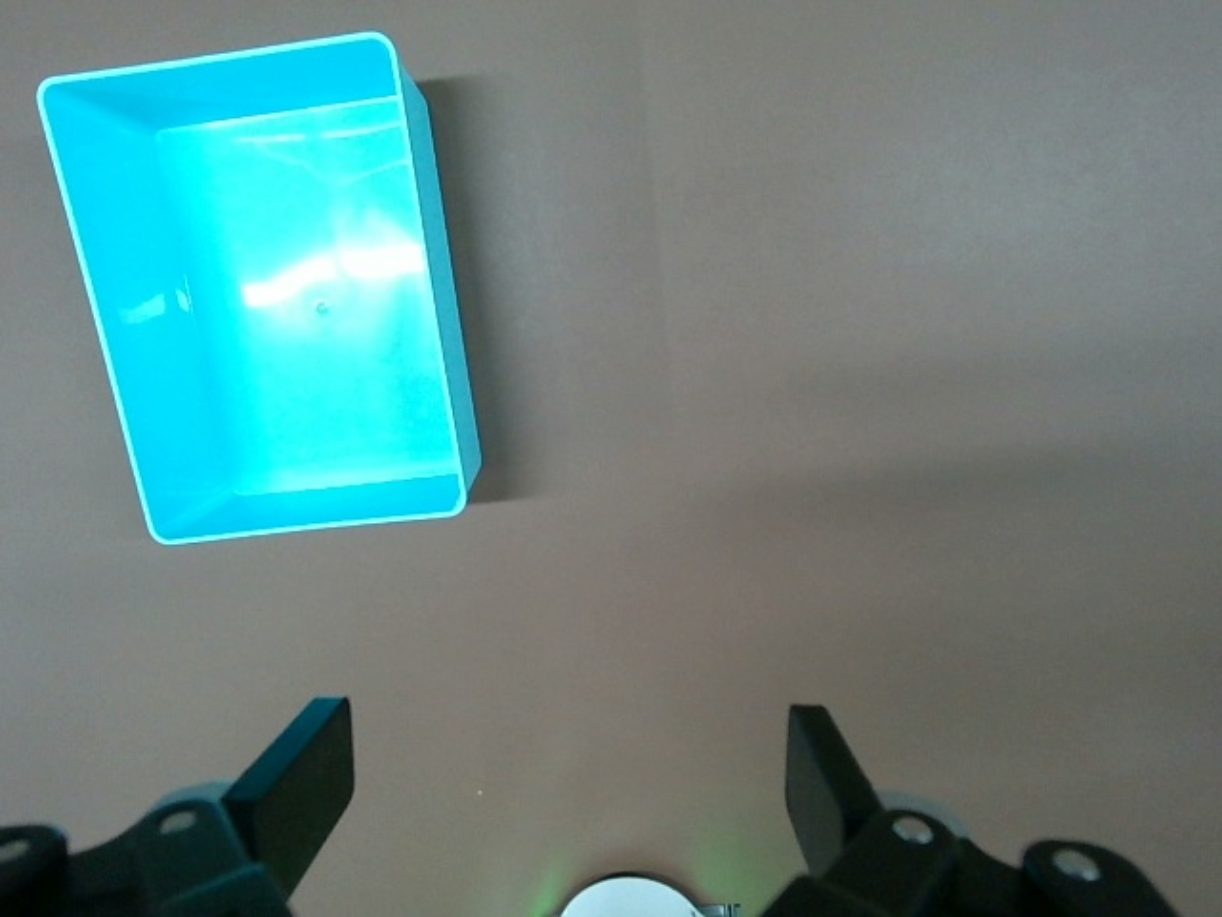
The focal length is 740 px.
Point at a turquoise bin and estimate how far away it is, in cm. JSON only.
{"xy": [252, 191], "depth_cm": 58.4}
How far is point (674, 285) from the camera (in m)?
0.589
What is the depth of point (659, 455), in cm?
61.9
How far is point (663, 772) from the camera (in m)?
0.684
